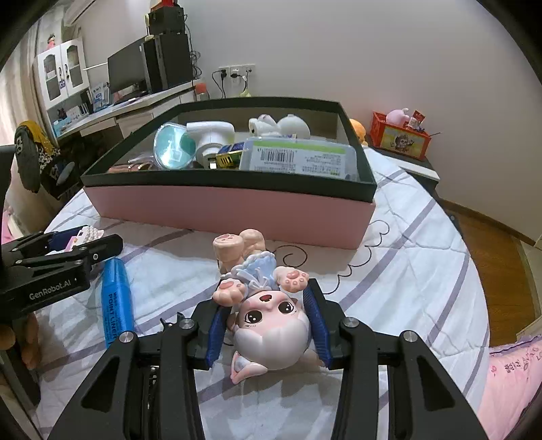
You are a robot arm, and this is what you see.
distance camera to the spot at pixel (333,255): 14.8 centimetres.
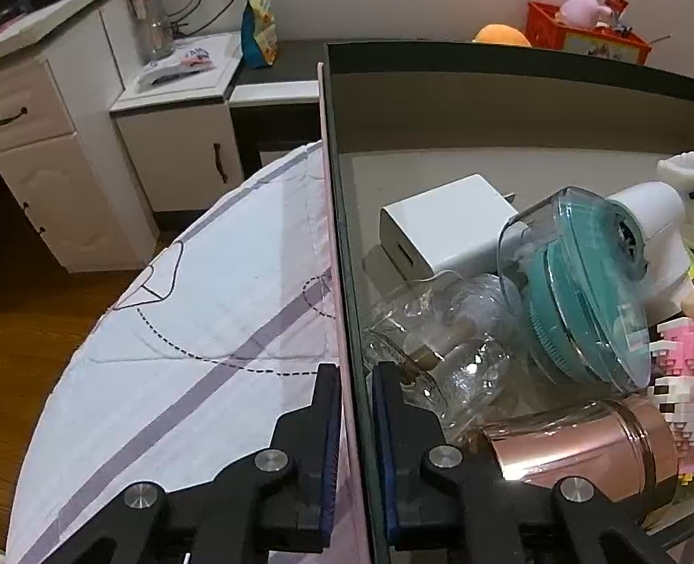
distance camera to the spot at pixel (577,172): 21.3 centimetres.
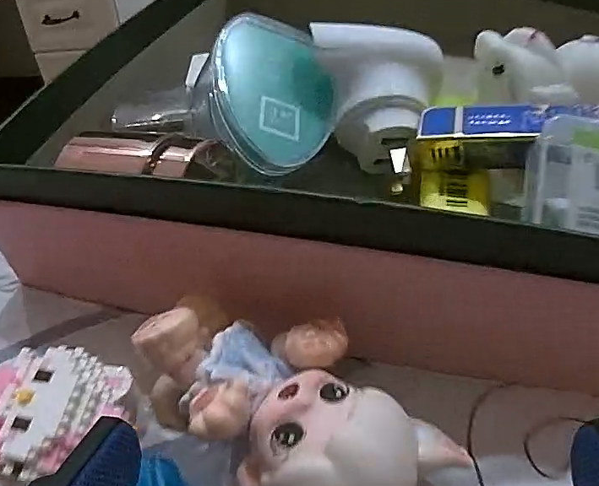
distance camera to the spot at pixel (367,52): 18.8 centimetres.
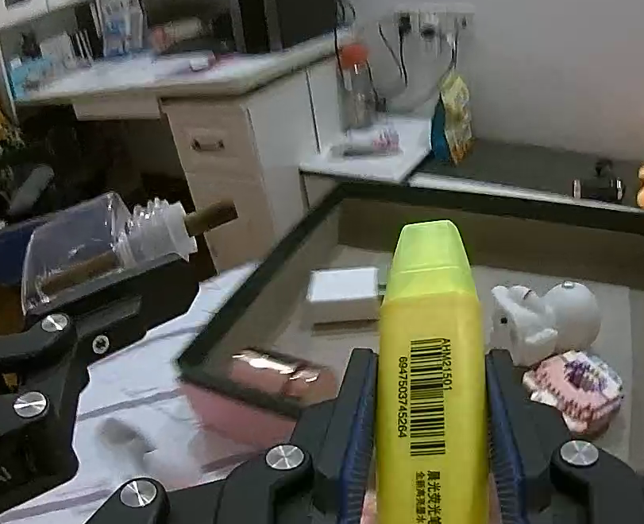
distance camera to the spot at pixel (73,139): 178.4 centimetres.
